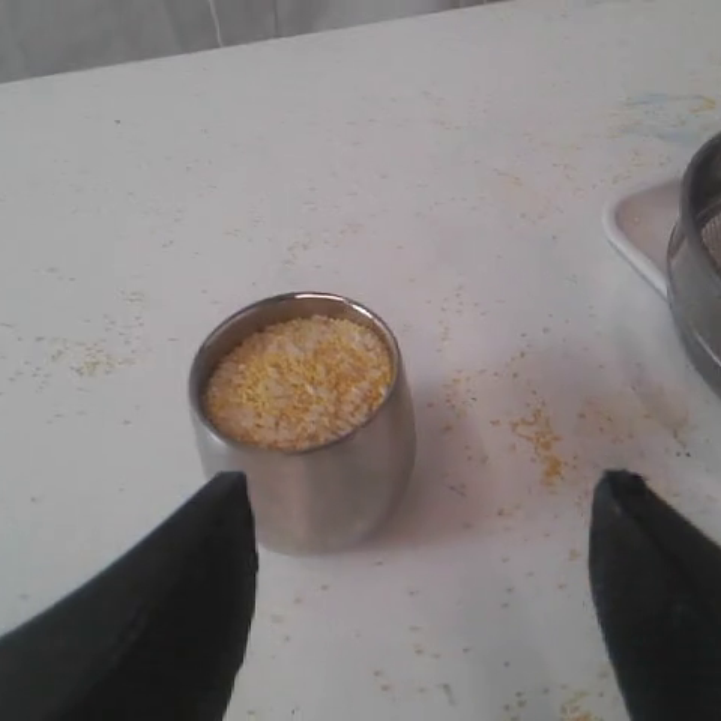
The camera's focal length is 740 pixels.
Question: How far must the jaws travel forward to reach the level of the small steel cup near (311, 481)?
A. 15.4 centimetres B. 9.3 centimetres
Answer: B

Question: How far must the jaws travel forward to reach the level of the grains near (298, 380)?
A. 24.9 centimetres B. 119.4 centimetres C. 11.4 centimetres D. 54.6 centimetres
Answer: C

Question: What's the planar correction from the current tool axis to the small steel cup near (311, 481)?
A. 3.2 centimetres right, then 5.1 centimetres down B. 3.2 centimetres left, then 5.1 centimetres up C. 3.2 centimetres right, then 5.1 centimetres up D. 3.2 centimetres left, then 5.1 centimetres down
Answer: D

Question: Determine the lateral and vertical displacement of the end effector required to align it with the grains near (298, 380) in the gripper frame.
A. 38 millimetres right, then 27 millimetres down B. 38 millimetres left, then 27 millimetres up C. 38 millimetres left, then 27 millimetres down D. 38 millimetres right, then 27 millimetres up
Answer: C

